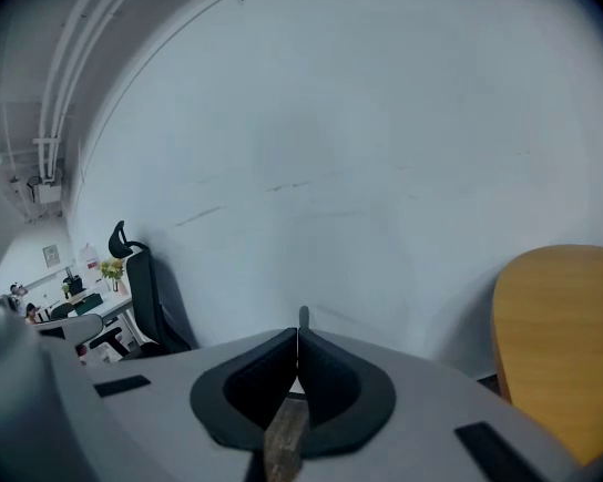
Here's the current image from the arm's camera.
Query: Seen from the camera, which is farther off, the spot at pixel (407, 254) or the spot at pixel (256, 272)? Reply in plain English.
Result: the spot at pixel (256, 272)
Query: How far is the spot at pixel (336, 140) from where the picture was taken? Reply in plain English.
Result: 40.4 centimetres from the camera.
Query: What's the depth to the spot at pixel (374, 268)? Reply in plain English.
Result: The camera is 45.7 centimetres from the spot at pixel (374, 268).
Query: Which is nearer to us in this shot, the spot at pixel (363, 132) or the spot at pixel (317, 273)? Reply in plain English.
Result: The spot at pixel (363, 132) is closer.
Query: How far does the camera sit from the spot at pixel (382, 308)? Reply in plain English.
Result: Roughly 47.6 centimetres from the viewpoint.
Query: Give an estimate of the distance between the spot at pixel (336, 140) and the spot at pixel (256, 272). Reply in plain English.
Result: I get 47.6 centimetres.
